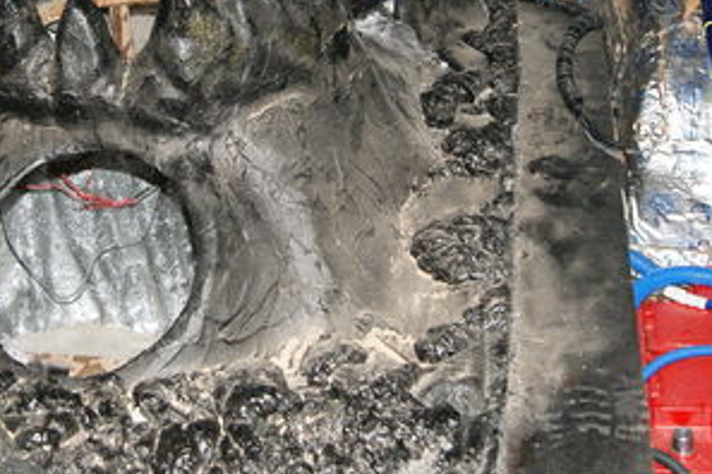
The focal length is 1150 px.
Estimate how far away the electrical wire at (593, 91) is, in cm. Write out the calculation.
Endpoints: (578, 6), (594, 144)
Actual span ≈ 19.3 cm
Span in the image = sqrt((594 - 578)^2 + (144 - 6)^2) = 139 px
Depth = focal length * actual span / span in the image = 1150 * 19.3 / 139 = 159.7 cm
